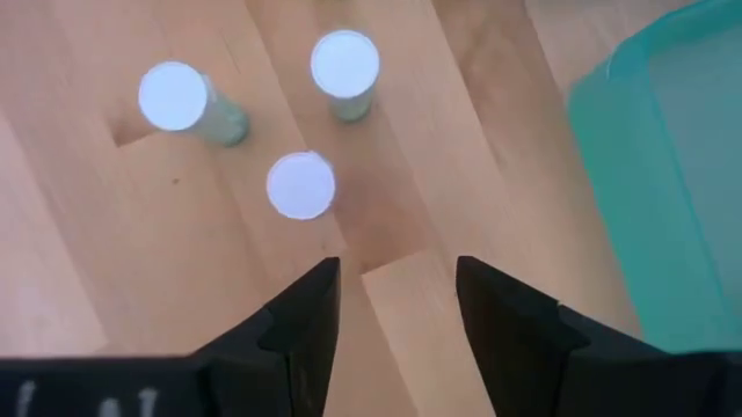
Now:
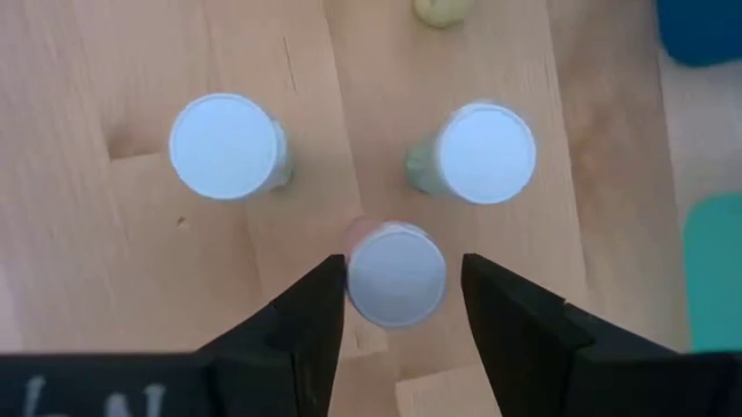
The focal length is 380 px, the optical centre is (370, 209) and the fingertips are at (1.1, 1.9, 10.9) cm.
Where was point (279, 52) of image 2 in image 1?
[221, 43]
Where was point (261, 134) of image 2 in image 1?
[196, 85]
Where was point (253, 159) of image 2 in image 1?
[192, 101]
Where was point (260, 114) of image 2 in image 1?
[192, 71]
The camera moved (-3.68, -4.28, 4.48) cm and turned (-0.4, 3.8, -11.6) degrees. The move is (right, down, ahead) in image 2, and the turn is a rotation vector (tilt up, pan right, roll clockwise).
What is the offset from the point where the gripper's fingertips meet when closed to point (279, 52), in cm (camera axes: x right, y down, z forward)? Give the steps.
In image 1: (221, 43)
Lens distortion: small
With the camera's turn undone = (221, 43) rotated by (0.4, -3.8, 11.6) degrees = (229, 6)
Parallax in x = 229 - 279 = -50 px
Pixels from centre = 229 - 370 = -141 px
Depth = (focal length * move right - pixels from centre * move ahead) / parallax = (380 * (-3.68) - (-141) * 4.48) / (-50) = (-1398.4 - (-631.68)) / (-50) = -766.72 / (-50) = 15.3 cm
Right of the camera = (x - centre x) * depth / focal length = (279 - 370) * 15.3 / 380 = -3.7 cm
Down from the camera = (y - centre y) * depth / focal length = (52 - 209) * 15.3 / 380 = -6.3 cm
From the fingertips = (right, down, depth) - fingertips = (-3.7, -6.3, 15.3) - (1.1, 1.9, 10.9) = (-4.8, -8.2, 4.4) cm
Between the fingers? no
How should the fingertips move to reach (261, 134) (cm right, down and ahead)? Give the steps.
In image 1: (196, 85)
Lens distortion: small
With the camera's turn undone = (196, 85) rotated by (0.4, -3.8, 11.6) degrees = (194, 42)
Parallax in y = 42 - 134 = -92 px
Pixels from centre = 42 - 209 = -167 px
Depth = (focal length * move down - pixels from centre * move ahead) / parallax = (380 * (-4.28) - (-167) * 4.48) / (-92) = (-1626.4 - (-748.16)) / (-92) = -878.24 / (-92) = 9.5 cm
Right of the camera = (x - centre x) * depth / focal length = (261 - 370) * 9.5 / 380 = -2.7 cm
Down from the camera = (y - centre y) * depth / focal length = (134 - 209) * 9.5 / 380 = -1.9 cm
From the fingertips = (right, down, depth) - fingertips = (-2.7, -1.9, 9.5) - (1.1, 1.9, 10.9) = (-3.8, -3.8, -1.4) cm
Between the fingers? no
